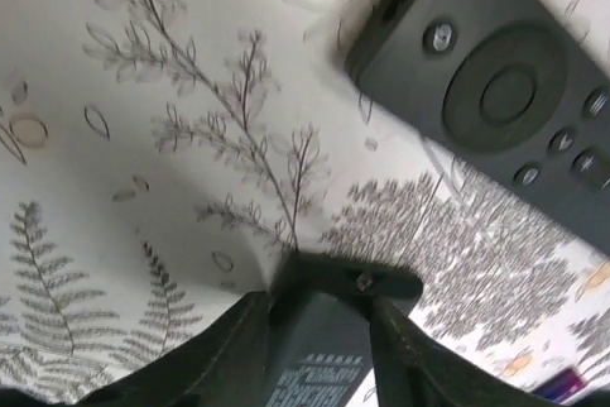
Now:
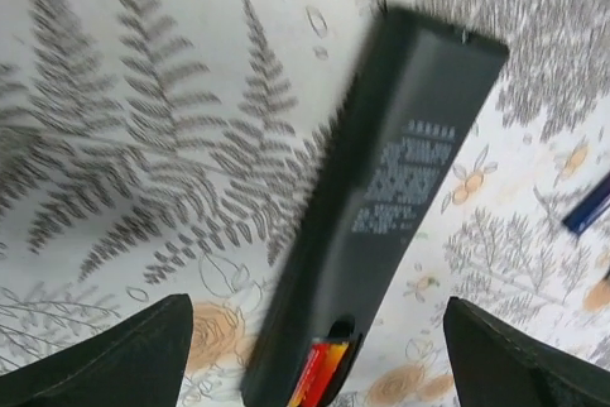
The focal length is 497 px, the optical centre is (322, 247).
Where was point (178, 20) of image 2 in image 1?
[74, 258]
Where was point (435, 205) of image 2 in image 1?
[355, 398]
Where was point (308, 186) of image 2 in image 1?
hidden
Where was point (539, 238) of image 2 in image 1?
out of view
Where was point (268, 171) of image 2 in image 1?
hidden
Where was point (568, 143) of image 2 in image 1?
[509, 352]
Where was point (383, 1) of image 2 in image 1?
[294, 246]
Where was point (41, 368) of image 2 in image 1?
on the gripper
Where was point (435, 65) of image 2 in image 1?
[335, 318]
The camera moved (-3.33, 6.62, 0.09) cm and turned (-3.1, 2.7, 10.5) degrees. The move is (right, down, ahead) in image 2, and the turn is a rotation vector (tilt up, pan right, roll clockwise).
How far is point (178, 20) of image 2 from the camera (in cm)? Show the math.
Same point in image 1: (74, 258)
Lens distortion: small
Without the rotation = (74, 258) rotated by (3.1, -2.7, -10.5) degrees = (49, 279)
Parallax in y = 279 − 20 = 259 px
Pixels from centre = 279 − 247 = 32 px
Depth = (focal length × move down − pixels from centre × move ahead) ÷ parallax = (497 × 6.62 − 32 × 0.09) ÷ 259 = (3290.14 − 2.88) ÷ 259 = 3287.26 ÷ 259 = 12.7 cm
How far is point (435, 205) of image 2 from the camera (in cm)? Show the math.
Same point in image 1: (355, 398)
Lens distortion: small
Without the rotation = (355, 398) rotated by (3.1, -2.7, -10.5) degrees = (355, 363)
Parallax in y = 363 − 205 = 158 px
Pixels from centre = 363 − 247 = 116 px
Depth = (focal length × move down − pixels from centre × move ahead) ÷ parallax = (497 × 6.62 − 116 × 0.09) ÷ 158 = (3290.14 − 10.44) ÷ 158 = 3279.7 ÷ 158 = 20.8 cm
